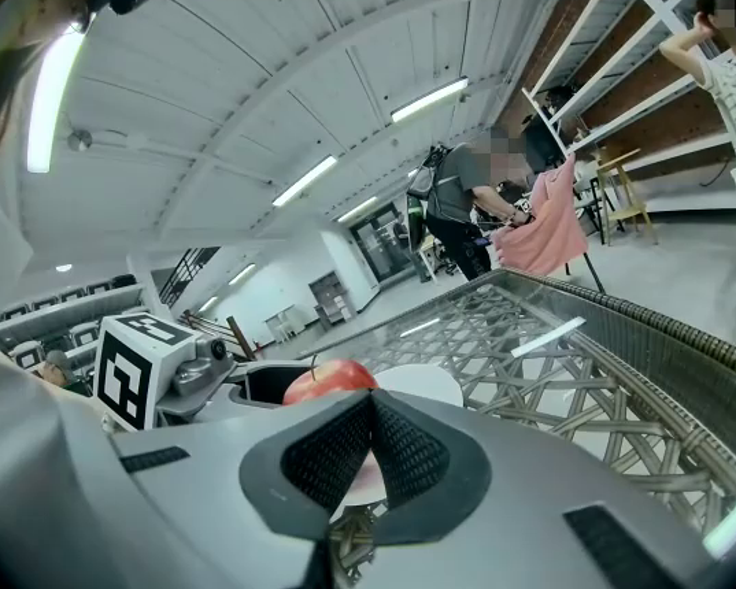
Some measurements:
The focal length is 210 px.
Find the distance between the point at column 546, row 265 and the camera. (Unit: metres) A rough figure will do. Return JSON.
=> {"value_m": 1.0}
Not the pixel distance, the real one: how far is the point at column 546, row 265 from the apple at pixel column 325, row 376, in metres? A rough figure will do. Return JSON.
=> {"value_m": 1.4}
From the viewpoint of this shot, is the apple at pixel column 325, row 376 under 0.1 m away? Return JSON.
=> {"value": false}
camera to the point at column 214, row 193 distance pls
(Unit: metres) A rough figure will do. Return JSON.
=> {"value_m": 2.5}
